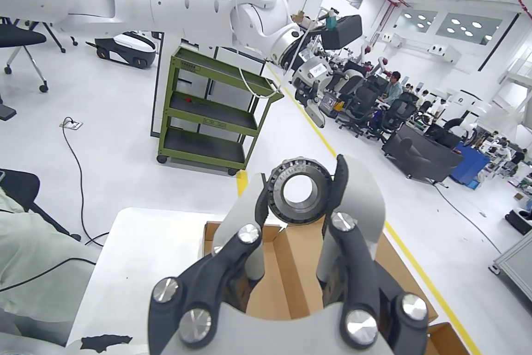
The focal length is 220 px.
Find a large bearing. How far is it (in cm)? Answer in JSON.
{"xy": [308, 211], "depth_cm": 12.8}
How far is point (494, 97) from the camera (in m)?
4.14
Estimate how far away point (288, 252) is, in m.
0.58
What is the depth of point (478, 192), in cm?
368.6
